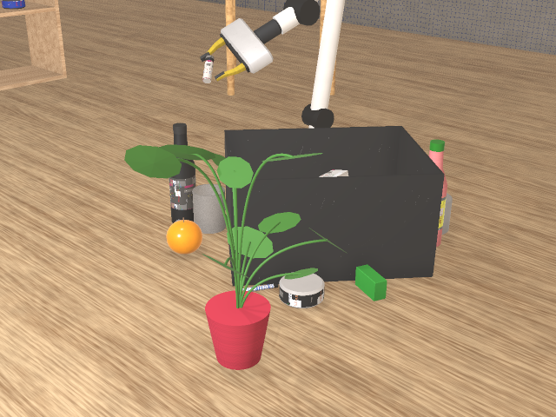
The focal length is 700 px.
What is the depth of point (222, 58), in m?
3.226
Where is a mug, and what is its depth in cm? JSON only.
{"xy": [208, 208], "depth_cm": 154.4}
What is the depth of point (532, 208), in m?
1.708
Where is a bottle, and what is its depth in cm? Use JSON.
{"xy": [182, 182], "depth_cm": 156.1}
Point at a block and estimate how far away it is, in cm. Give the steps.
Location: (371, 282)
Opposite edges: (356, 271), (385, 294)
Span in the image = sqrt((385 - 356)^2 + (294 - 271)^2) = 37 px
True span ≈ 7.3 cm
Depth = focal length * true span / span in the image = 700 * 7.3 / 37 = 138.1 cm
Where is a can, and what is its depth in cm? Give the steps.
Location: (301, 291)
Opposite edges: (279, 291), (323, 291)
Span in the image = 323 - 279 = 44 px
True span ≈ 8.2 cm
Depth = focal length * true span / span in the image = 700 * 8.2 / 44 = 130.5 cm
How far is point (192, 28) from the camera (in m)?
3.942
